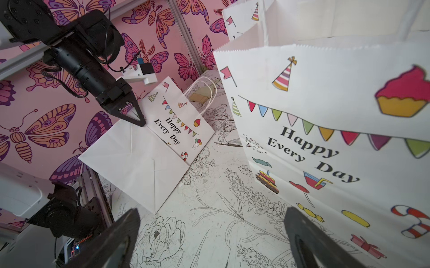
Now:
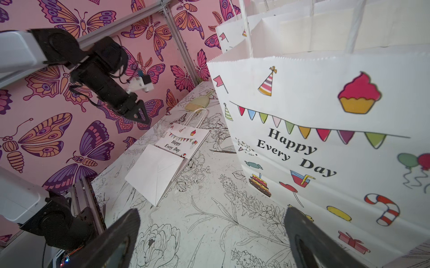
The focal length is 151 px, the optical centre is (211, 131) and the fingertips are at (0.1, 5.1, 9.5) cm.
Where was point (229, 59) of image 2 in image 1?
[239, 47]
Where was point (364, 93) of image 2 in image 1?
[413, 93]
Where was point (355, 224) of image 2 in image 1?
[374, 231]
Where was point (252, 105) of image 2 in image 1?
[263, 100]
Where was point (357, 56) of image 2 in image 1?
[410, 45]
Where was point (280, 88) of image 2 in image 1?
[300, 83]
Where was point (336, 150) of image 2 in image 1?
[364, 156]
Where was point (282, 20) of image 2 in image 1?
[301, 0]
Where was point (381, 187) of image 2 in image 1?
[414, 200]
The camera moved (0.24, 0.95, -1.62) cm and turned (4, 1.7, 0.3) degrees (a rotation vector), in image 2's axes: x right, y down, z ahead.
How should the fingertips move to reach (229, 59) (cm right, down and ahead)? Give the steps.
Same point in image 1: (239, 47)
Lens distortion: small
Corrected for the turn = (239, 47) rotated by (-4, -1.7, -0.3) degrees = (233, 61)
Parallax in x = 233 − 229 = 4 px, too small to triangulate
Depth by eye ≈ 18.7 cm
Right of the camera ≈ 2.2 cm
Down from the camera ≈ -8.4 cm
Offset = (right, down, depth) − fingertips = (2.2, -8.4, 18.7) − (0.1, 5.1, 9.5) = (2.1, -13.5, 9.2) cm
Between the fingers? no
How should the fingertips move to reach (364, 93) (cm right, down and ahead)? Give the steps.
Same point in image 1: (413, 93)
Lens distortion: small
Corrected for the turn = (413, 93) rotated by (-4, -1.7, -0.3) degrees = (398, 104)
Parallax in x = 398 − 364 = 34 px
Pixels from centre = 398 − 211 = 187 px
Depth = (focal length × move right − pixels from centre × move ahead) / parallax = (151 × 0.24 − 187 × (-1.62)) / 34 = (36.24 − (-302.94)) / 34 = 339.18 / 34 = 10.0 cm
Right of the camera ≈ 10.2 cm
Down from the camera ≈ -2.3 cm
Offset = (right, down, depth) − fingertips = (10.2, -2.3, 10.0) − (0.1, 5.1, 9.5) = (10.1, -7.4, 0.5) cm
Between the fingers? no
